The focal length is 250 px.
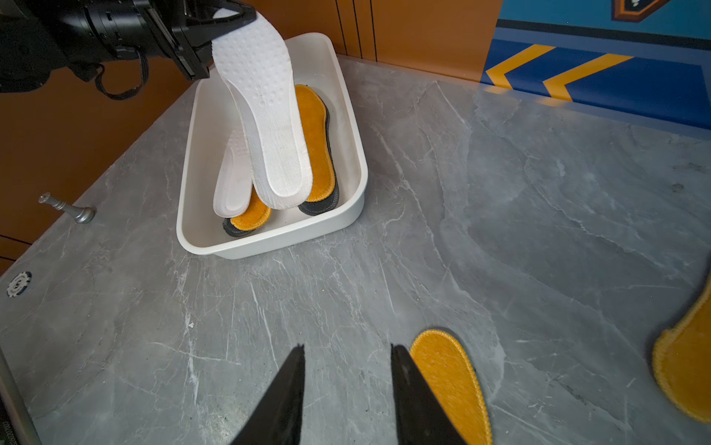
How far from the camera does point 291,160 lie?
27.1cm

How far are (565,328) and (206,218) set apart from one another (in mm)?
444

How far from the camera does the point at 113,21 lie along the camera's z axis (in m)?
0.25

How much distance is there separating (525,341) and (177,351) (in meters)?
0.41

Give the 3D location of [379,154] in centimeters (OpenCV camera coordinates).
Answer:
(4.9, -9.2, 39.0)

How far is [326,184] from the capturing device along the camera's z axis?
351 millimetres

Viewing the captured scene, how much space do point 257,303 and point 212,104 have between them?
1.119ft

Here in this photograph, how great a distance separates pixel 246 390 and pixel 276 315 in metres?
0.08

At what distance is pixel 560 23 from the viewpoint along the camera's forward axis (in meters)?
0.32

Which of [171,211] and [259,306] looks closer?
[259,306]

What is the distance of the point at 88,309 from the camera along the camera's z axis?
14.84 inches

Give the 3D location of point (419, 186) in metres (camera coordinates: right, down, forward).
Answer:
(0.102, -0.041, 0.353)

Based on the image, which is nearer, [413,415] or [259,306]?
[413,415]

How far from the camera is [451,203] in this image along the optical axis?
0.33 metres

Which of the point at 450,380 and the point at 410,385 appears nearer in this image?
the point at 410,385

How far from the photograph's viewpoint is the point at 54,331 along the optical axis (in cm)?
37.2

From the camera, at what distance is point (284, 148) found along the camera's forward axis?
272 millimetres
